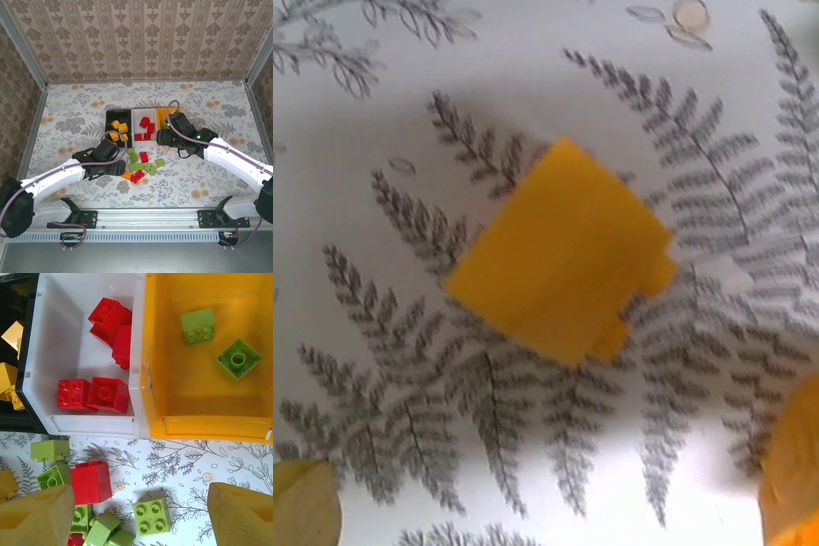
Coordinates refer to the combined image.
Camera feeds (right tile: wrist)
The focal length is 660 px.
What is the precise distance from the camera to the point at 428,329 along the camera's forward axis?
13.9cm

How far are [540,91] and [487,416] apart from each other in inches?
2.72

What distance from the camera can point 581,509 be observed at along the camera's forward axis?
0.14 m

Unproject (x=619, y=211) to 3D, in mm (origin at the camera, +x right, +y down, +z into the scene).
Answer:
(12, -10, 110)

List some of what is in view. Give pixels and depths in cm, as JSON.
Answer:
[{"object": "orange-yellow brick", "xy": [557, 272], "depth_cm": 11.0}, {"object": "bench", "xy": [306, 176], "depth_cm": 13.6}]

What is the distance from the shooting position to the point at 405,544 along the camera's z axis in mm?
143

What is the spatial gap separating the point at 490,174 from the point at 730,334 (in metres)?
0.06

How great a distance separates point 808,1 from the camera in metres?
0.14

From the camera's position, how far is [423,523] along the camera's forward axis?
0.469 ft

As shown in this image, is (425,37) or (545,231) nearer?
(545,231)

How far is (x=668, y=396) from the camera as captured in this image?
0.14 metres

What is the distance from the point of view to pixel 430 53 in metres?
0.13

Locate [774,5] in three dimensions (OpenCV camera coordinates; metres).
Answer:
(0.049, -0.057, 0.135)

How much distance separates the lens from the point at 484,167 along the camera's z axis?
0.448 ft

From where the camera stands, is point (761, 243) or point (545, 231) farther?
point (761, 243)

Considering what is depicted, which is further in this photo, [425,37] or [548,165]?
[425,37]

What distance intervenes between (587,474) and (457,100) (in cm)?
8.4
